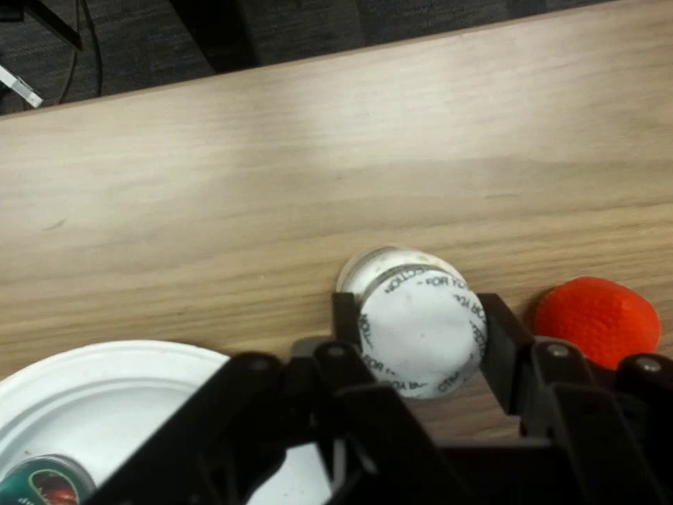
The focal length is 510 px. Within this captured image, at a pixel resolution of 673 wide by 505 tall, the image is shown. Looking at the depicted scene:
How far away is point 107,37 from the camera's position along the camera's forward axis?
1.286 metres

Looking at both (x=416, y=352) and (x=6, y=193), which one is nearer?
(x=416, y=352)

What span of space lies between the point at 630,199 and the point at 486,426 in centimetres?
12.6

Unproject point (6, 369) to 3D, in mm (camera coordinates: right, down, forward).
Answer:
(-156, 55, 238)

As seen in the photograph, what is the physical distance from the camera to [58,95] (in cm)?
128.5

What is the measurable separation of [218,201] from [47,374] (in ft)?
0.346

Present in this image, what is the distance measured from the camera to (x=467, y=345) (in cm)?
15.3

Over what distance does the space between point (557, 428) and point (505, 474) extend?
0.014m

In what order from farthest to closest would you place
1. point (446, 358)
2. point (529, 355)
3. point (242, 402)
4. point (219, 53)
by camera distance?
point (219, 53) > point (446, 358) > point (529, 355) > point (242, 402)

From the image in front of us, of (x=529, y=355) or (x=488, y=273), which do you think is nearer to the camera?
(x=529, y=355)

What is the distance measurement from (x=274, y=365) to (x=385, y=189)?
0.139 m

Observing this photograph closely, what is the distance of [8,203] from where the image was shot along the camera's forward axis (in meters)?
0.236

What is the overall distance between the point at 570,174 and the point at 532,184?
18 millimetres

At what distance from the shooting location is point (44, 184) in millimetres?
236

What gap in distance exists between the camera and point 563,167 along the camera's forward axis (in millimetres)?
242

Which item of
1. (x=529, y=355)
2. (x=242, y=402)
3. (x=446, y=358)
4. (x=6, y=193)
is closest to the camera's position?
(x=242, y=402)

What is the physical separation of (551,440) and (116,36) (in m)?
1.449

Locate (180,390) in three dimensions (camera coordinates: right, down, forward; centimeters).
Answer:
(-6.9, 6.1, 22.5)

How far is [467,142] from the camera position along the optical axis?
24.0 centimetres

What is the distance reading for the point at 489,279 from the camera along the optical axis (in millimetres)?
243

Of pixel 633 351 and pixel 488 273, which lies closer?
pixel 633 351

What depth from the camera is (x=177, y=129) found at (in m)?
0.237

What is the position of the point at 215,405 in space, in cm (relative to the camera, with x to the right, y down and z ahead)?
(-2.4, 3.1, 10.3)
